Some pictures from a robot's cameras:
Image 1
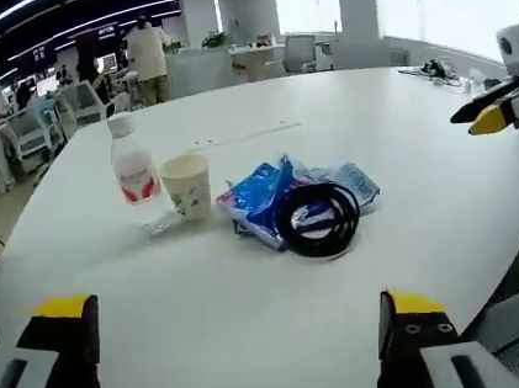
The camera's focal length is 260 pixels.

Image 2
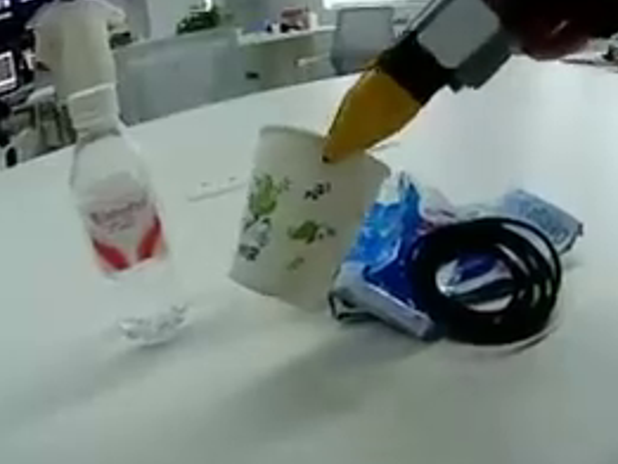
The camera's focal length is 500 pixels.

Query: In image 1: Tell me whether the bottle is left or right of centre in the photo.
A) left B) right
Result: A
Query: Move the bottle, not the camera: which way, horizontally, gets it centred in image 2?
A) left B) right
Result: B
